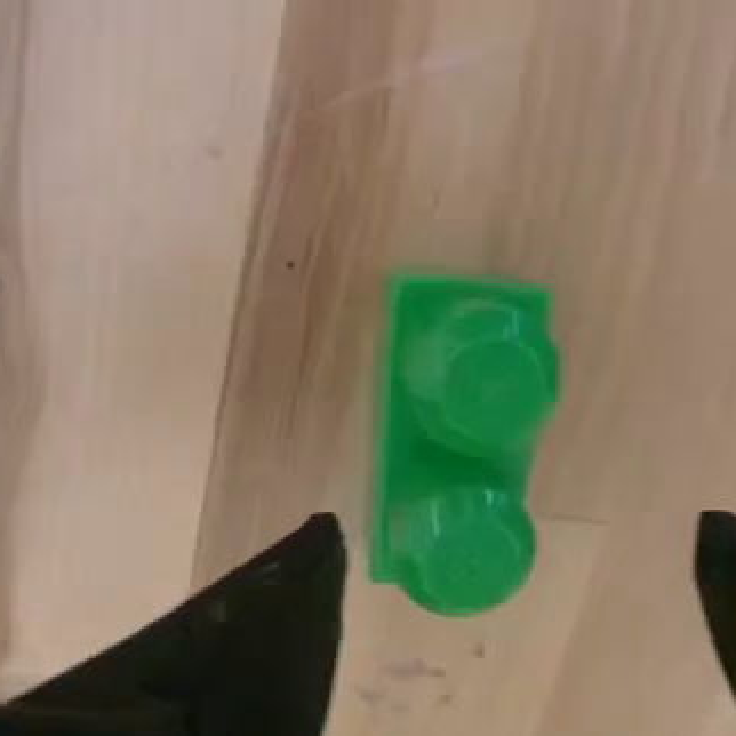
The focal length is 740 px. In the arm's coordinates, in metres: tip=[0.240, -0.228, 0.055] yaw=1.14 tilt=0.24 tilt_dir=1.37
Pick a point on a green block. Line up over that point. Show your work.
Green block: at (469, 357)
Going straight down, the gripper lands at: (480, 491)
Gap right in the image ≈ -0.002 m
Gap up in the image ≈ 0.024 m
Image right, in the arm's axes = (cos(yaw), sin(yaw)) = (cos(1.14), sin(1.14)) = (0.418, 0.909)
Image up, in the arm's axes = (-sin(yaw), cos(yaw)) = (-0.909, 0.418)
Move = gap right × image right + gap up × image up = -0.002 × (0.418, 0.909) + 0.024 × (-0.909, 0.418) = (-0.023, 0.008) m
Goal = tip + move = (0.240, -0.228) + (-0.023, 0.008) = (0.217, -0.220) m
Length of the move = √((-0.023)² + 0.008²) = 0.024 m
Lined up to begin with (within 0.02 m)? 0.024 ≥ 0.02, so no
